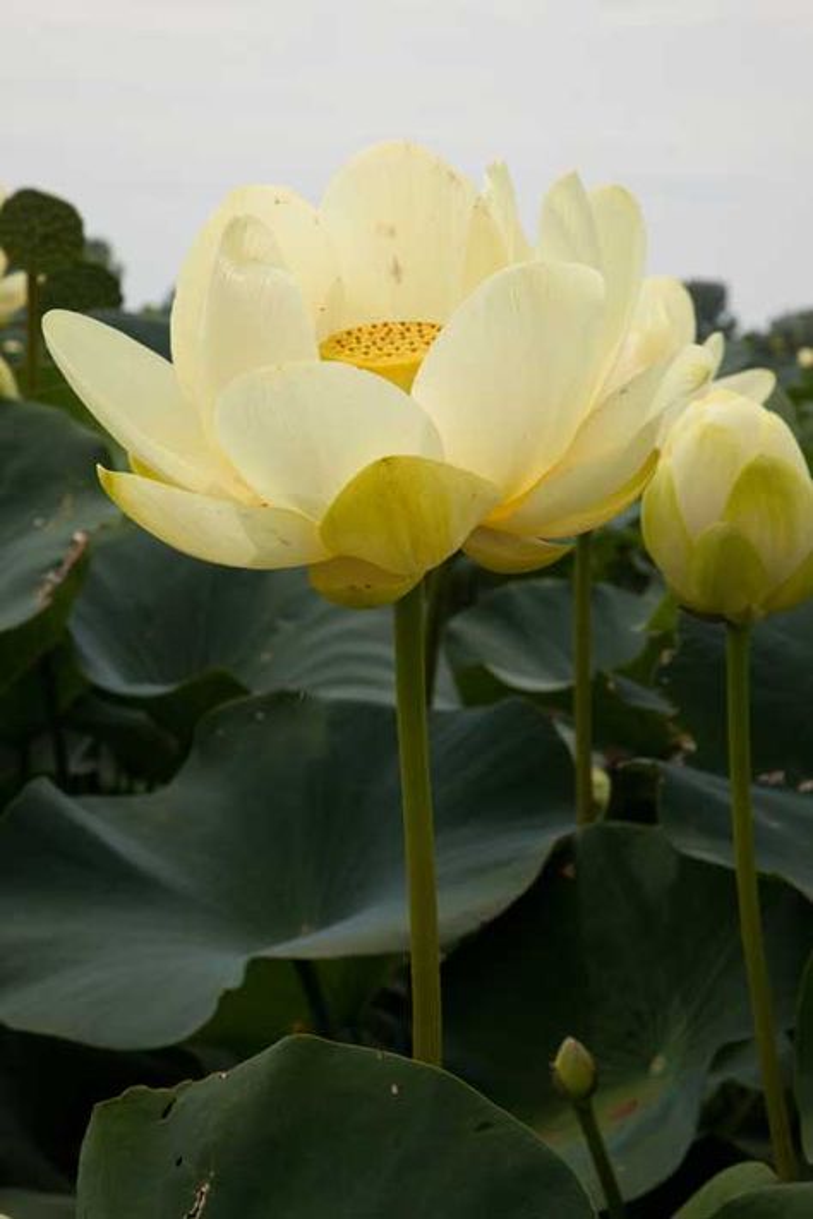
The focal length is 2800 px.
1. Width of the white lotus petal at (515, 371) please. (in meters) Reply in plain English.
A grasp on the white lotus petal at (515, 371) requires a jaw opening of about 0.049 meters.
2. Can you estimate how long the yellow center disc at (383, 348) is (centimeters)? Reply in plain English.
Based on the photo, the length of the yellow center disc at (383, 348) is estimated at 3.6 centimeters.
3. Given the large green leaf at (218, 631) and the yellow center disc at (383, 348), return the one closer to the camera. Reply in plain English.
Of the large green leaf at (218, 631) and the yellow center disc at (383, 348), the shallower in depth is the yellow center disc.
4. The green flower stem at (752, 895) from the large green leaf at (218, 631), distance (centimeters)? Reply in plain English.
The distance from the green flower stem at (752, 895) to the large green leaf at (218, 631) is 64.1 centimeters.
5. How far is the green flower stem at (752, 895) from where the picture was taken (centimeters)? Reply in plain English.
In this image, the depth of the green flower stem at (752, 895) is roughly 97.7 centimeters.
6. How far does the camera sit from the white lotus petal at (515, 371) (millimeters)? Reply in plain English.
Measured from the camera, the white lotus petal at (515, 371) is 841 millimeters away.
